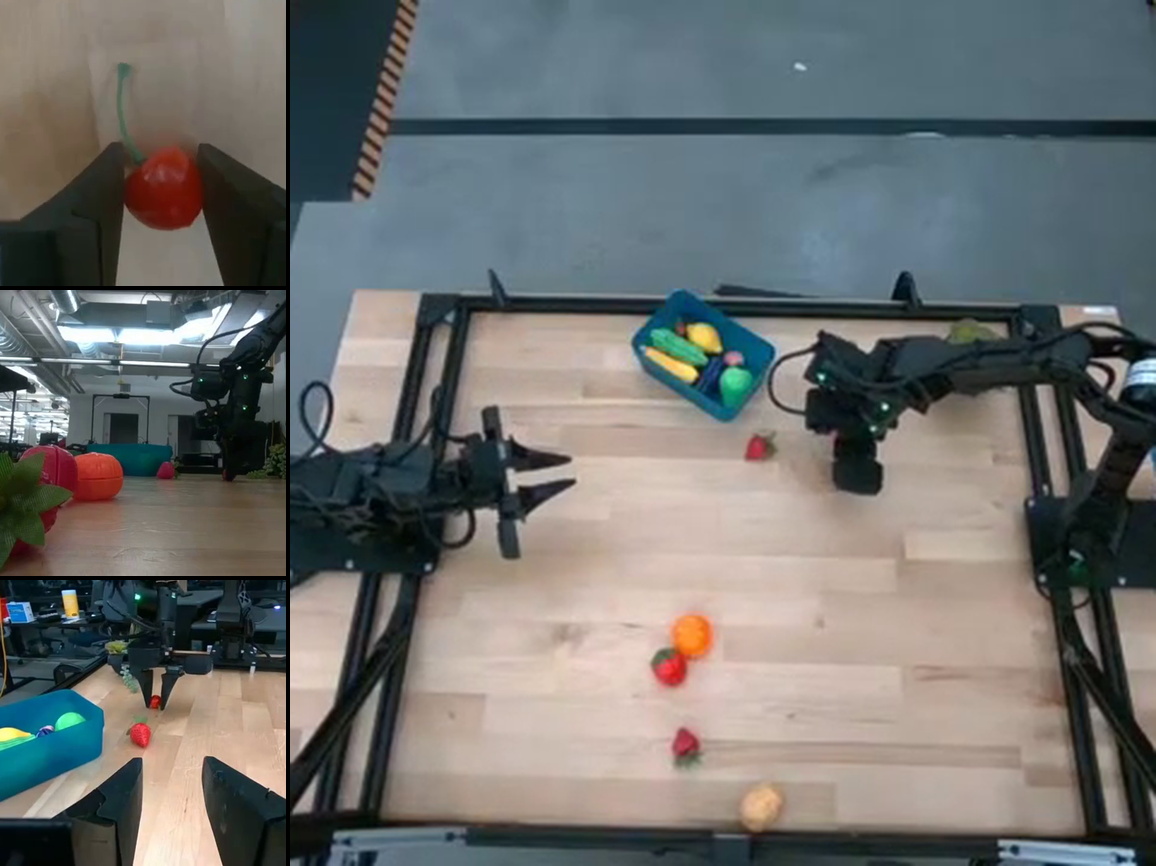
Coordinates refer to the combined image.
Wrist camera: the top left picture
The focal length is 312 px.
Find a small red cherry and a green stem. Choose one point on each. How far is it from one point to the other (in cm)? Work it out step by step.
Small red cherry: at (163, 192), depth: about 9.5 cm
Green stem: at (120, 108), depth: about 11.0 cm
Gap in the image plane: about 2.9 cm
Depth gap = 11.0 - 9.5 = 1.5 cm
Distance = sqrt(gap in the image plane^2 + depth gap^2) = sqrt(2.9^2 + 1.5^2) = 3.3 cm
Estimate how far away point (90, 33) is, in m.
0.106
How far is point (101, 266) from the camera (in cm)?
6.1
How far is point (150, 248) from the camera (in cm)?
11.9
